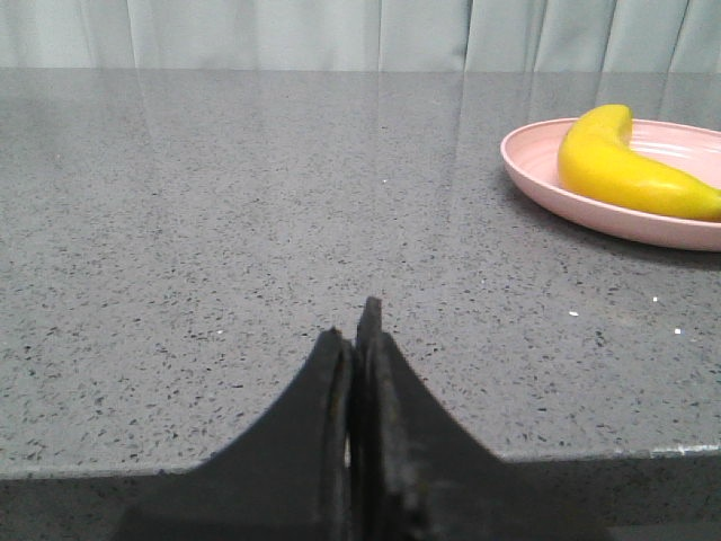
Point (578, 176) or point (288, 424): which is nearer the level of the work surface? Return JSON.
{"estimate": "point (578, 176)"}
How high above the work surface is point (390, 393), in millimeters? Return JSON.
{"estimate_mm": 85}
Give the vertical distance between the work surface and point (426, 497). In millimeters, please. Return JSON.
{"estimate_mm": 96}
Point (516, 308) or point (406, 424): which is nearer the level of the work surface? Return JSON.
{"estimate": "point (516, 308)"}
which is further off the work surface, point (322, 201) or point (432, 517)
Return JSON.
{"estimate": "point (432, 517)"}
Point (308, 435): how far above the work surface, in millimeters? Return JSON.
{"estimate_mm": 90}
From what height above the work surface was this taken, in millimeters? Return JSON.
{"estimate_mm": 148}
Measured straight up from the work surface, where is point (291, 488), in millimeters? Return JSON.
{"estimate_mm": 96}
